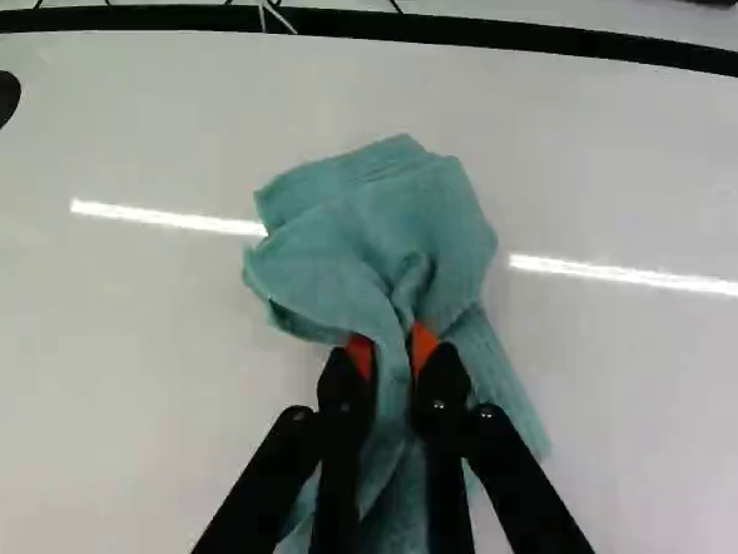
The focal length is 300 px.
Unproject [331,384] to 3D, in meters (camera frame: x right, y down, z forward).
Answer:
(-0.015, 0.042, 0.118)

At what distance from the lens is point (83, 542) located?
0.613ft

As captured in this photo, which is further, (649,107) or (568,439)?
(649,107)

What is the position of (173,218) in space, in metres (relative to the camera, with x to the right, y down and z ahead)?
(-0.151, -0.045, 0.244)

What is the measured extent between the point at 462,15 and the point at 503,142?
0.452 ft

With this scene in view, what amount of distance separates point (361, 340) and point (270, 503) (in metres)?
0.066

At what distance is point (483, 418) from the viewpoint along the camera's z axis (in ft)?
0.375

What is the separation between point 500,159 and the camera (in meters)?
0.238

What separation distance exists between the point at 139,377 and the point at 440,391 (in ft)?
0.697

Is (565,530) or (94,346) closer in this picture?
(565,530)

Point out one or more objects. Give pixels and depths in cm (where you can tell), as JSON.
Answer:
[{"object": "glossy white table", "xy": [129, 375], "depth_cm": 21.4}, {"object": "green towel", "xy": [367, 224]}]

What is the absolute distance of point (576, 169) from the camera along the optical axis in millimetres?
230

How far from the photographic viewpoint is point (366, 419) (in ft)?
0.375

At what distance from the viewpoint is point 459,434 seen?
0.348ft

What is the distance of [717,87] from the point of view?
242 millimetres

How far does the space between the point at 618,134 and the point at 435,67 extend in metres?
0.166

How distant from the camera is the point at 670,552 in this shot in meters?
0.158

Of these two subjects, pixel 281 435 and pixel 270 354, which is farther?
pixel 270 354
